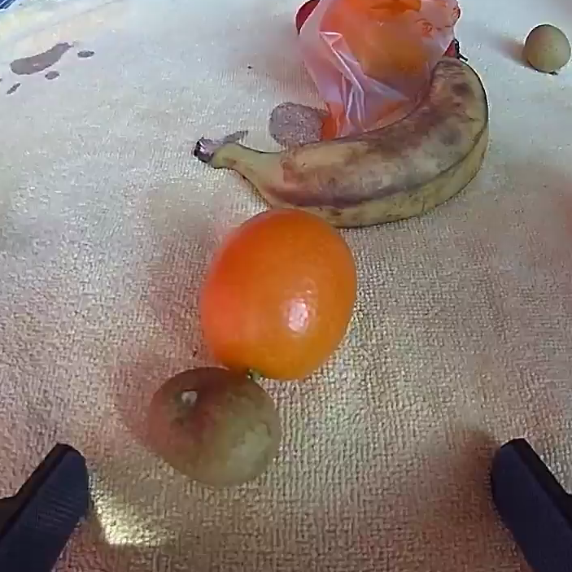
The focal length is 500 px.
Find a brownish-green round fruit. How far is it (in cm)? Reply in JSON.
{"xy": [216, 426], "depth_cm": 9.8}
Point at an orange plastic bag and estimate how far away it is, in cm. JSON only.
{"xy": [382, 28], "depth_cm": 15.8}
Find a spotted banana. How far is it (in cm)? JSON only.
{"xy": [366, 166], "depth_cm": 14.6}
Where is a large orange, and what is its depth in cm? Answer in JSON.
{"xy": [278, 294], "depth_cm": 10.4}
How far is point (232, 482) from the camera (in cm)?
10.3
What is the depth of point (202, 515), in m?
0.10
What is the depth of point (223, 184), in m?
0.17
